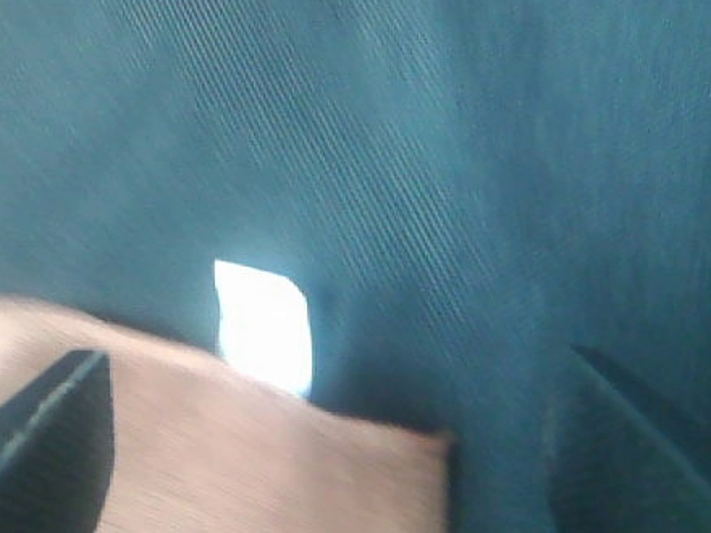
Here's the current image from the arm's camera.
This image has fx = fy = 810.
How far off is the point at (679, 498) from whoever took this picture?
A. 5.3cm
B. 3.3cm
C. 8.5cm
C
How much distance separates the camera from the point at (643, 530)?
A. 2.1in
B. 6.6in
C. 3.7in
C
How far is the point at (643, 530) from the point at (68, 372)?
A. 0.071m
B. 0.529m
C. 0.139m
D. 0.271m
A
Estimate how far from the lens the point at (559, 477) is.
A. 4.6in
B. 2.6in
A
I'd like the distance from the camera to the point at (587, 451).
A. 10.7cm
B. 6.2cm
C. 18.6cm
A
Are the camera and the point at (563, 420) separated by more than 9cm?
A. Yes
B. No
A
